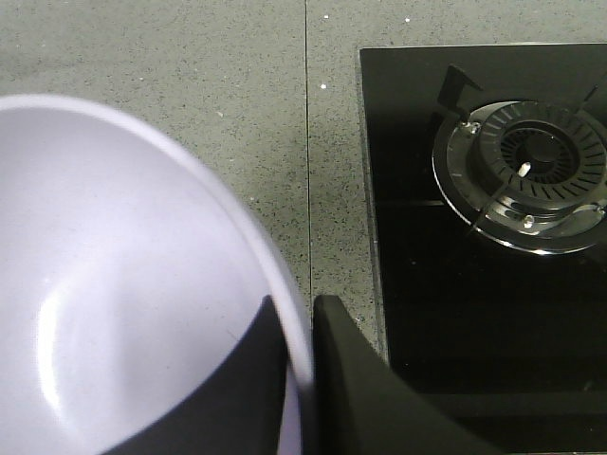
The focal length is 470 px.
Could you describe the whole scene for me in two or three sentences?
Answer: A black gas stove with a round metal burner sits on the right, on a speckled grey surface. A pale, whitish-lavender bowl fills much of the left side, very close to the camera. Dark, blurry shapes that look like gripper fingers appear at the bottom, by the bowl's rim.
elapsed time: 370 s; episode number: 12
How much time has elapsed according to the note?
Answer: 370 s
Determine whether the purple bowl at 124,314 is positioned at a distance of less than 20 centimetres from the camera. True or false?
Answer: True
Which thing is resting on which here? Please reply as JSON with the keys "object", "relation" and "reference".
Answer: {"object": "black gas stove", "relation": "on", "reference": "speckled grey surface"}
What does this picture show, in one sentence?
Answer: It shows a pale bowl close to the camera and a black gas stove on a speckled grey surface.
